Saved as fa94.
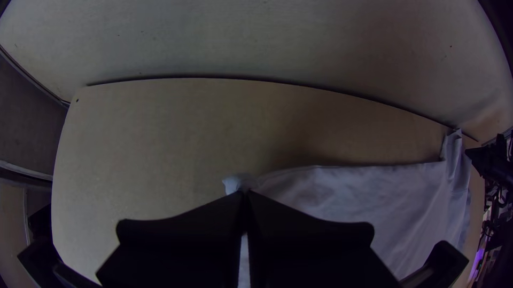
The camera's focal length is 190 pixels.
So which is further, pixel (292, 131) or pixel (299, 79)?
pixel (299, 79)
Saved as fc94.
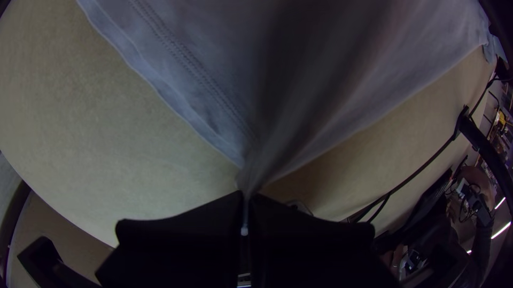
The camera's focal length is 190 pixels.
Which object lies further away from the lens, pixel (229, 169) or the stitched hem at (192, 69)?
pixel (229, 169)
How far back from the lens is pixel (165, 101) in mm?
93
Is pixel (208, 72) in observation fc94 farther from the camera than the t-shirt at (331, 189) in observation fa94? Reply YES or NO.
NO
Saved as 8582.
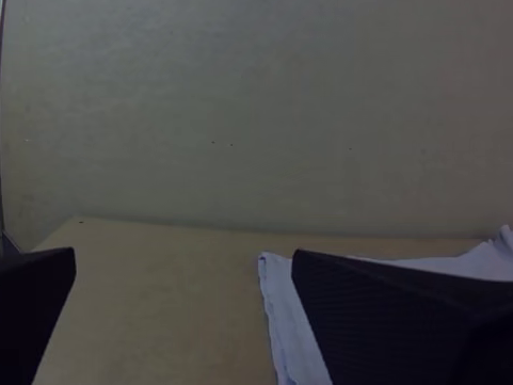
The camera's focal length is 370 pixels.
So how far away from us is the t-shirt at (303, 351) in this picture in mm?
289
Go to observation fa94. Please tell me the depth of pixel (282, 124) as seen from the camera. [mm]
212
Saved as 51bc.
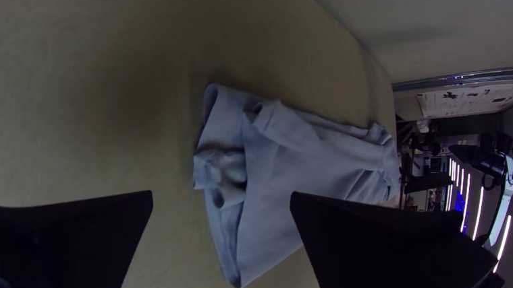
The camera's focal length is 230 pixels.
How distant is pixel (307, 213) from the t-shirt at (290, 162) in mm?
177
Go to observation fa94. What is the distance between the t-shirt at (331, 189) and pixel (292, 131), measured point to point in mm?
80
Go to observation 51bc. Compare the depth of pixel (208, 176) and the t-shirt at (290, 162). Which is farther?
t-shirt at (290, 162)
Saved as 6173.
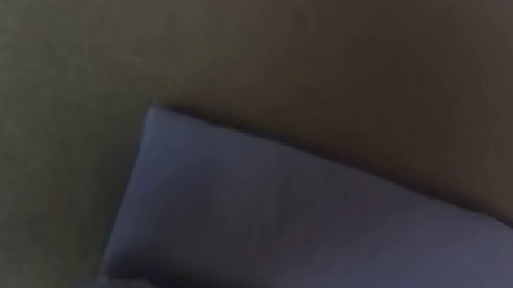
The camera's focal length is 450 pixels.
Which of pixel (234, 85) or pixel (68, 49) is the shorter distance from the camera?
pixel (68, 49)
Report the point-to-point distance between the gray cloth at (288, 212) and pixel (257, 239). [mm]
16
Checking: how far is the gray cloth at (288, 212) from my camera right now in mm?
156
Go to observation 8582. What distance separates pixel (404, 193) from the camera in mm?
611
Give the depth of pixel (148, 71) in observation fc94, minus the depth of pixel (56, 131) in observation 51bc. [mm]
-29
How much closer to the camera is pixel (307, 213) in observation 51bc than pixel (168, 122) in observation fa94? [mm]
118
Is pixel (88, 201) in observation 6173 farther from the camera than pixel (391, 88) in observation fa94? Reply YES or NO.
NO
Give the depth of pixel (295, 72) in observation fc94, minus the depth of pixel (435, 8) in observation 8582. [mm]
-449
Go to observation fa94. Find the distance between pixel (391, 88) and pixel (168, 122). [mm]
326
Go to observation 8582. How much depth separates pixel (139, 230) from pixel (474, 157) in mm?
125
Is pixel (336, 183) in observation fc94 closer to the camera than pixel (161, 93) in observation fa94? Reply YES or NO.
YES
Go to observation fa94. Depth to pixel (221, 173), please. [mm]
195
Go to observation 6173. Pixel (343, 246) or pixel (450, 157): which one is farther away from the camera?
pixel (450, 157)
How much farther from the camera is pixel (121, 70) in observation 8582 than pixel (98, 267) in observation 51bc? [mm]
468
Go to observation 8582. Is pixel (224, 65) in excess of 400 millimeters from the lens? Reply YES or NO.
YES
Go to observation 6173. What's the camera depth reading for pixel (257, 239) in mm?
148
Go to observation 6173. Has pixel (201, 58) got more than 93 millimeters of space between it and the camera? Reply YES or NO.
YES
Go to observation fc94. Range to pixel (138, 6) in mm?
58
